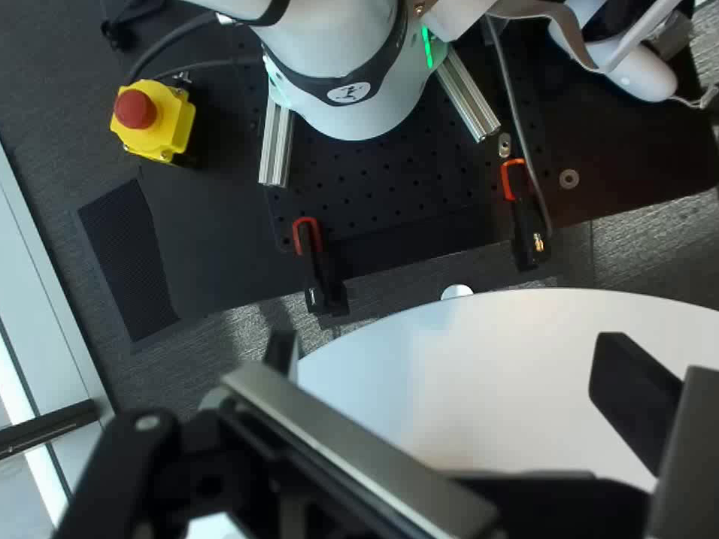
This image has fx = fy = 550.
1. How distant is the yellow stop button box at x=160, y=127 from pixel x=166, y=351?
Approx. 102.5 cm
2. What is the distance between the camera and pixel x=99, y=103?
Approx. 152.6 cm
3. Depth to pixel x=516, y=225, please.
Approx. 57.2 cm
4. Could you figure out which of the yellow stop button box at x=160, y=127 and pixel x=166, y=351 is farther away?
Pixel x=166, y=351
